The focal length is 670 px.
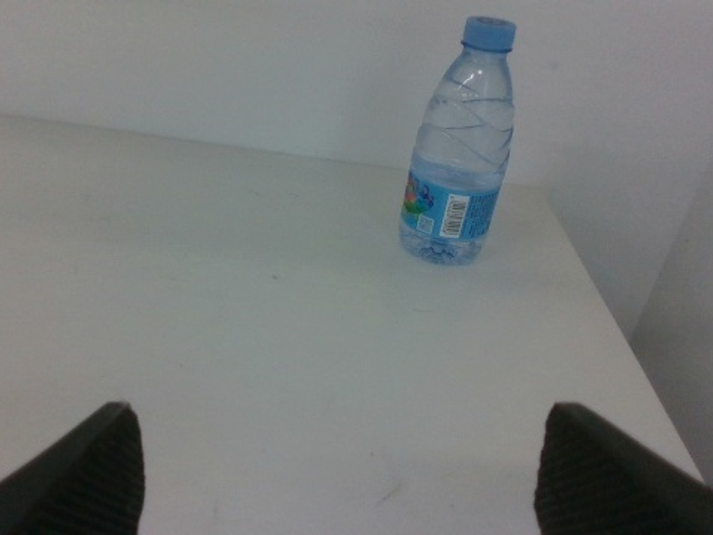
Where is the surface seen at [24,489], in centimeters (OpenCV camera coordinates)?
(-4.1, 2.8, 8.2)

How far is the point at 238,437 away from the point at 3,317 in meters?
0.156

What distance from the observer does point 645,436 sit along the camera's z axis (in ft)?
1.204

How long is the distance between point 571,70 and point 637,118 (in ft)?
0.257

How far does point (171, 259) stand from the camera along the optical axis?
44.2 centimetres

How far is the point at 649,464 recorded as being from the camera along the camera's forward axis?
0.095 m

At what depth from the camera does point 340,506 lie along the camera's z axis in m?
0.296

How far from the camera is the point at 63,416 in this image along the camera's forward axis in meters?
0.313

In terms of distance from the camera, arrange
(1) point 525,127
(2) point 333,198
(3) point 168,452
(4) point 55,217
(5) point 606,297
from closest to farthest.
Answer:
1. (3) point 168,452
2. (4) point 55,217
3. (2) point 333,198
4. (1) point 525,127
5. (5) point 606,297

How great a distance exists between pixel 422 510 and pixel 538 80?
42.5 cm

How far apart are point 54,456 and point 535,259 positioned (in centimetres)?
47.5

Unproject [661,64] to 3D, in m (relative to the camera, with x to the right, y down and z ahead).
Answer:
(0.260, -0.174, 0.597)

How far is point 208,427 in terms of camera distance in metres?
0.322

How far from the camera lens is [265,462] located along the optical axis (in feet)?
1.015

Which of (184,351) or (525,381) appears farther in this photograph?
(525,381)

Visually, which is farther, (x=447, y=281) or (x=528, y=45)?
(x=528, y=45)

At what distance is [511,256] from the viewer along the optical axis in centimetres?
52.7

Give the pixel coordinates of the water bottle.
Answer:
[456, 161]
